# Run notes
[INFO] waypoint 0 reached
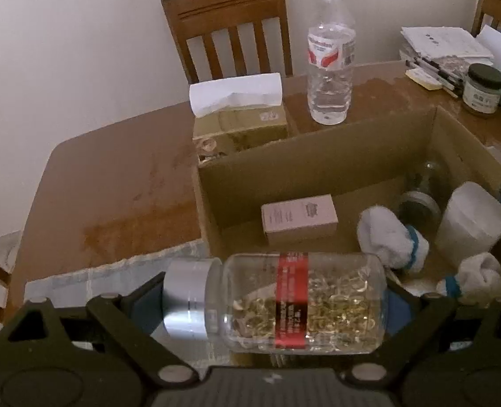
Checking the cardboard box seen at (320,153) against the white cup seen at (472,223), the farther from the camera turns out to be the cardboard box.
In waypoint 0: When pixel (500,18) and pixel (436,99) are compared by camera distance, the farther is pixel (500,18).
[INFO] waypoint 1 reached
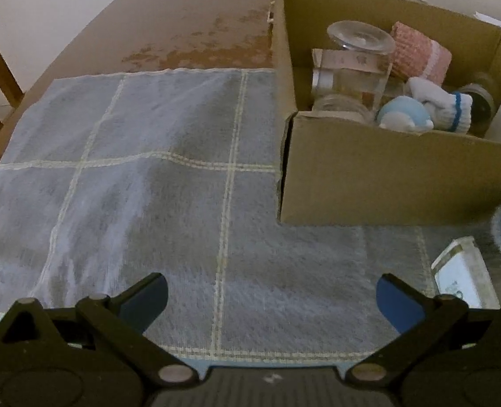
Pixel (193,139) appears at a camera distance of 28.6 centimeters.
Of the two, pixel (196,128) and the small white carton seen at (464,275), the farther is pixel (196,128).
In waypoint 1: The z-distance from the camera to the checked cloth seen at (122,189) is 25.4 centimeters.
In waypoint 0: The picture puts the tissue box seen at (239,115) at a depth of 44.6 centimeters.
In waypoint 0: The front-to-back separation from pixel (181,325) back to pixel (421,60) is 47.6 centimeters.
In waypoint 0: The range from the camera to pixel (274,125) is 43.1 centimeters.
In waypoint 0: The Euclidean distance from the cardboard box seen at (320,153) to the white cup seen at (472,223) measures 17.2 centimeters.
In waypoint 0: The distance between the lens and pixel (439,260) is 31.3 centimeters.
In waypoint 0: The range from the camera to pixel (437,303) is 8.6 centimeters.
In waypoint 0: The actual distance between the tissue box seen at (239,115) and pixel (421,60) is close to 45.4 centimeters.
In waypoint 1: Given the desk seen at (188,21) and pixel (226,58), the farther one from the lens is the desk seen at (188,21).
